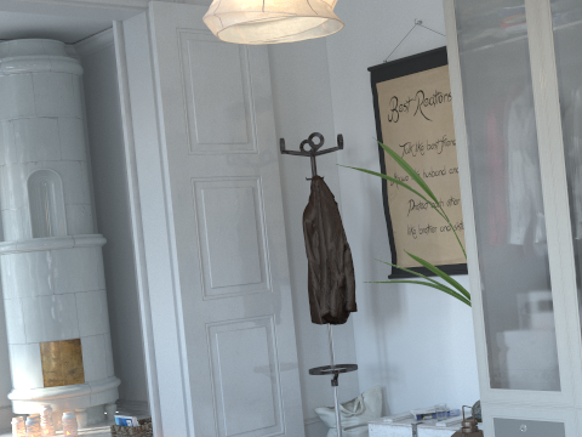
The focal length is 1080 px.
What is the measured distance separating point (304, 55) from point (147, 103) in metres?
1.01

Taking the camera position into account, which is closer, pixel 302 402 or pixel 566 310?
pixel 566 310

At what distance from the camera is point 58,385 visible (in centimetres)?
759

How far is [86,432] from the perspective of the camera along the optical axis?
7396 mm

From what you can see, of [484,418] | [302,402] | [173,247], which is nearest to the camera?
[484,418]

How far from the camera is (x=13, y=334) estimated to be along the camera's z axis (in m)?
7.70

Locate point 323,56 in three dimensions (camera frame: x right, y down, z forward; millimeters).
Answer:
(183, -904, 6063)

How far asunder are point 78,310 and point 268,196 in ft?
8.35

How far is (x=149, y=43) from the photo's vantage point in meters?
5.40

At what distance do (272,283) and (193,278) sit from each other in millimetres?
474

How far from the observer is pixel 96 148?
8450mm

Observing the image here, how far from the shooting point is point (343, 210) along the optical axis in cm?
604

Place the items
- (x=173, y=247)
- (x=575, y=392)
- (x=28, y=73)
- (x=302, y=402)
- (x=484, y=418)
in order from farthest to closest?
(x=28, y=73) → (x=302, y=402) → (x=173, y=247) → (x=484, y=418) → (x=575, y=392)

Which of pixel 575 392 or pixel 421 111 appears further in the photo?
pixel 421 111

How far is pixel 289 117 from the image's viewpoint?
5881mm

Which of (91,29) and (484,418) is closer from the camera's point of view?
(484,418)

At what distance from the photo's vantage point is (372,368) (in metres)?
5.92

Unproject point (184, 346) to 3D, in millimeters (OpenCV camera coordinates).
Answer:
(-509, 621, 5271)

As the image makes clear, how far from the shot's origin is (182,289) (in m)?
5.28

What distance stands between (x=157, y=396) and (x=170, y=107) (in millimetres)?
1464

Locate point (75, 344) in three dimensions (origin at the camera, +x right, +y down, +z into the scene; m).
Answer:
(-1.48, 0.87, 7.64)

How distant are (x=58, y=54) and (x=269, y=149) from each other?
2.78 m

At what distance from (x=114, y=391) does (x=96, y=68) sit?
2.43 meters
